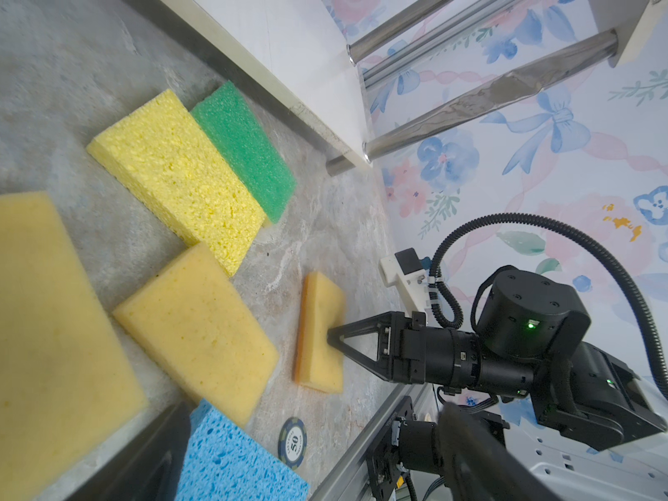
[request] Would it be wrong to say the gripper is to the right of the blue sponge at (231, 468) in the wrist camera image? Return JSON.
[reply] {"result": "no"}
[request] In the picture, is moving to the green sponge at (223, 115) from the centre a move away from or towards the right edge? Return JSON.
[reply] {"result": "away from"}
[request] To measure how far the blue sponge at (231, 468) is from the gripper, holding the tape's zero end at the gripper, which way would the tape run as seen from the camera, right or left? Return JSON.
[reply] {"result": "left"}
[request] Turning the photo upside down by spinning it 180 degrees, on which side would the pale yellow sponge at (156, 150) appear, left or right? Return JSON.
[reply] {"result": "right"}
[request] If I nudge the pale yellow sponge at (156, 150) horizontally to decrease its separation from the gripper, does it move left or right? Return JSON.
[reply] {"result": "right"}
